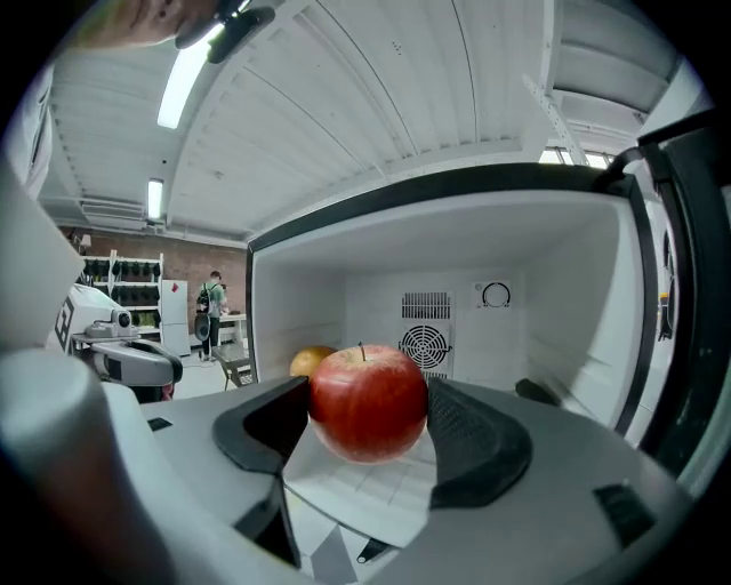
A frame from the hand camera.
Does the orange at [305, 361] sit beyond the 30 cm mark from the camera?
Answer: nope
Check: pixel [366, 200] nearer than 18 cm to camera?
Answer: yep
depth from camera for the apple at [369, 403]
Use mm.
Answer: 74 mm
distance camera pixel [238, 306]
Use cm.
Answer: 373 cm
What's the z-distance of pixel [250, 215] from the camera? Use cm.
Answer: 302 cm
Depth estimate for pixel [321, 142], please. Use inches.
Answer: 61 in
